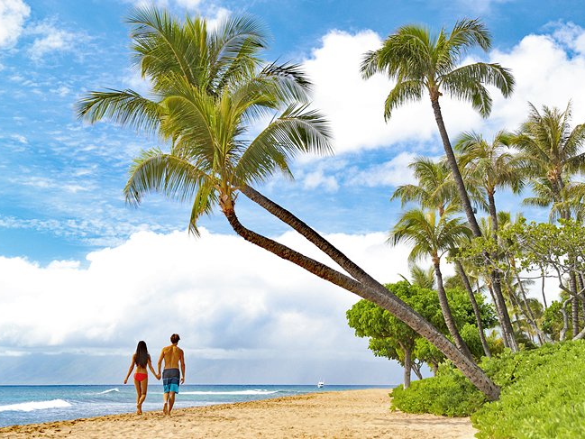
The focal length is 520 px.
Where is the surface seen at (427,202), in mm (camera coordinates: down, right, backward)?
(-896, 7041, -27110)

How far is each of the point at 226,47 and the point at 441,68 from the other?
827 cm

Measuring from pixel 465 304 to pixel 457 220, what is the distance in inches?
255

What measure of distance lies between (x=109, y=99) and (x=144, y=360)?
21.6ft

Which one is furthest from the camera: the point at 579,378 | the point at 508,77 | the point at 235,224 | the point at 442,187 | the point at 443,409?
the point at 442,187

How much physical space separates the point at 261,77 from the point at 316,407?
41.1ft

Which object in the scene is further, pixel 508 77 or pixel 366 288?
pixel 508 77

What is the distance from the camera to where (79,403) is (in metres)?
50.6

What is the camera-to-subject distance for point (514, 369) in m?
12.7

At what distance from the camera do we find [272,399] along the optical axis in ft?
94.6

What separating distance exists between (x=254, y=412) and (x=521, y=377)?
7626 millimetres

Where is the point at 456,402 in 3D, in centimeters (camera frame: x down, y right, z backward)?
(446, 400, -1270)

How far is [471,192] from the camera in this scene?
2761 cm

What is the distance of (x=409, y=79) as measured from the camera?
18691 millimetres

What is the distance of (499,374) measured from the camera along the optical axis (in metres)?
12.9

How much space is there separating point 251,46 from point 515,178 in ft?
50.0

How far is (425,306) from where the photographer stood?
26375 millimetres

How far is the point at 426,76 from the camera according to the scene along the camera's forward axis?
18302mm

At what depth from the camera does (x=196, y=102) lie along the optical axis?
10.7 m

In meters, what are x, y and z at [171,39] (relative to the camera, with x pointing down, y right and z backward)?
(-4.65, -3.11, -13.37)

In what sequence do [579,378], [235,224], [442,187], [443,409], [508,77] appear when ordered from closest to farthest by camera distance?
[579,378]
[235,224]
[443,409]
[508,77]
[442,187]

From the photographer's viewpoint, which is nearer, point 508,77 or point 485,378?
point 485,378

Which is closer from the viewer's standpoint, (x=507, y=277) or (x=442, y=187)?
(x=507, y=277)
